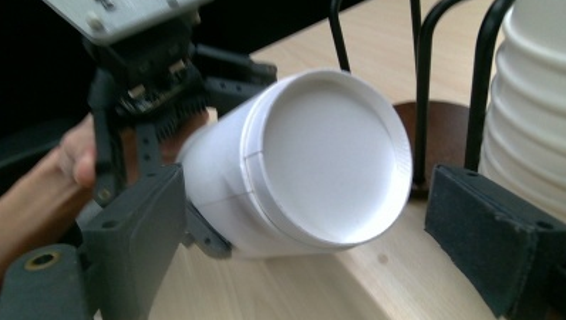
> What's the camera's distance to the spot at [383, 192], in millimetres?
113 mm
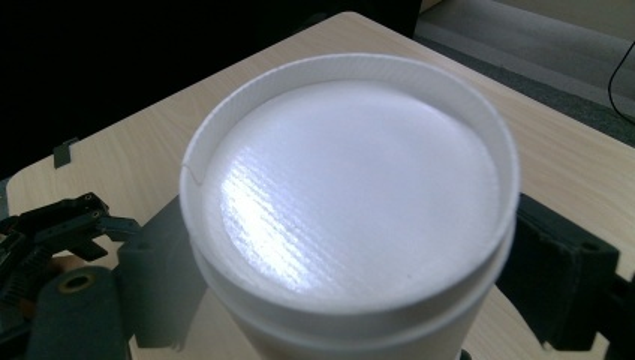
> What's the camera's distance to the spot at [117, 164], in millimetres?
425 mm
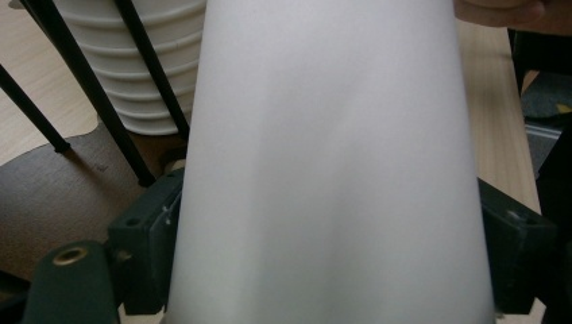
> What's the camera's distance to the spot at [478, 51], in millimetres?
264 mm
